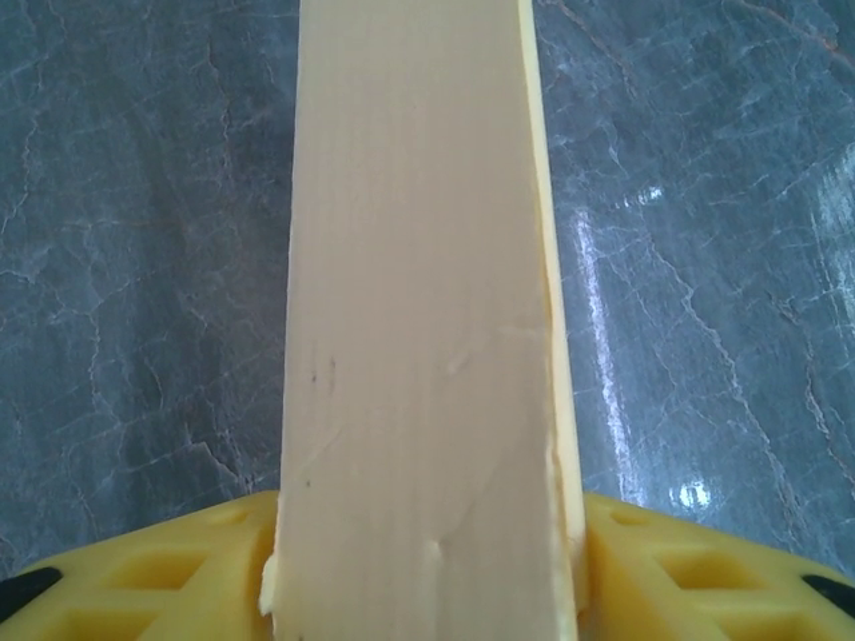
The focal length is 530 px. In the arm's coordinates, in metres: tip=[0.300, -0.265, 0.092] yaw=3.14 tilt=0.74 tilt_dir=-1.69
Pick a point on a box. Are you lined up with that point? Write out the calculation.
Box: at (421, 334)
Where the gripper would land if lowered vertically: (427, 516)
Gap right in the picture ~ -0.003 m
Gap up in the picture ~ 0.026 m
Picture right, in the arm's axes = (cos(yaw), sin(yaw)) = (cos(3.14), sin(3.14)) = (-1.000, 0.002)
Picture up, in the arm's axes = (-sin(yaw), cos(yaw)) = (-0.002, -1.000)
Move = gap right * picture right + gap up * picture up = -0.003 * (-1.000, 0.002) + 0.026 * (-0.002, -1.000) = (0.003, -0.026) m
New position = tip + move = (0.300, -0.265) + (0.003, -0.026) = (0.303, -0.291) m
Distance to move = sqrt(0.003**2 + (-0.026)**2) = 0.026 m
Lined up (within 0.02 m)? 0.026 >= 0.02, so no
